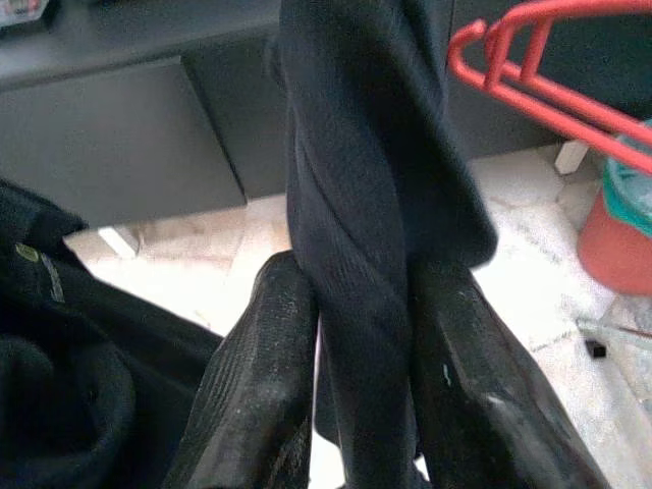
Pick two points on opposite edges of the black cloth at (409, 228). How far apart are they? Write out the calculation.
True span ≈ 3.9 cm
Opposite edges: (297, 254), (483, 212)
Span in the image = sqrt((483 - 297)^2 + (254 - 212)^2) = 191 px
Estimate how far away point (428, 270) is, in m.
0.081
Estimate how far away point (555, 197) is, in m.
0.939
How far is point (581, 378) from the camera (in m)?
0.740
